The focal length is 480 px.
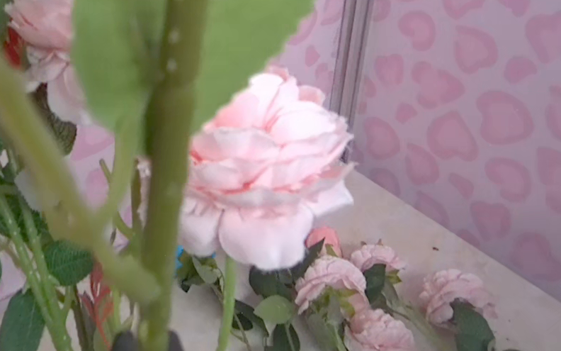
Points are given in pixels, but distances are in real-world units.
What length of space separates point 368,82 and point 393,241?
0.840ft

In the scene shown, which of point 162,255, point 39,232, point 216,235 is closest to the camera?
point 162,255

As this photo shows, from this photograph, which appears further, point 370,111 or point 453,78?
point 370,111

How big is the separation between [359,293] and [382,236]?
0.689ft

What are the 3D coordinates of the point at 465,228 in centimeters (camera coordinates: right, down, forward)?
(26.3, 6.5, 85.8)

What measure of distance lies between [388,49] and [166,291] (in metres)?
0.803

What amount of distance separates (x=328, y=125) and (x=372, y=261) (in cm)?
49.4

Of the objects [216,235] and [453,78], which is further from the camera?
[453,78]

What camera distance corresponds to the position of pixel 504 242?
82.2cm

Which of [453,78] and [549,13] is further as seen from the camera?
[453,78]

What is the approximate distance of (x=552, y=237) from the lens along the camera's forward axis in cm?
77.4

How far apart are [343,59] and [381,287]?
369 mm

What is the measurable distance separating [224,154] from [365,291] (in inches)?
19.82

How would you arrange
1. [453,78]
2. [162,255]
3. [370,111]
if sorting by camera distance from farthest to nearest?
[370,111] > [453,78] > [162,255]

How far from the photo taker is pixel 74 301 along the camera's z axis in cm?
20.3

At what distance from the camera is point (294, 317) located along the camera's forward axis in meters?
0.599

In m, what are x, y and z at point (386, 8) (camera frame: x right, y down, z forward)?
(0.160, -0.249, 0.797)

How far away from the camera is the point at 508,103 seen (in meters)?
0.737

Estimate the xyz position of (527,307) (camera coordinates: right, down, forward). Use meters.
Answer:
(0.275, 0.136, 0.708)

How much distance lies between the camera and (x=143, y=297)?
0.069m

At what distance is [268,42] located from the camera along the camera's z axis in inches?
2.72

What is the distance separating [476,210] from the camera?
83.2 cm

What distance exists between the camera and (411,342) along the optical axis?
58.3cm
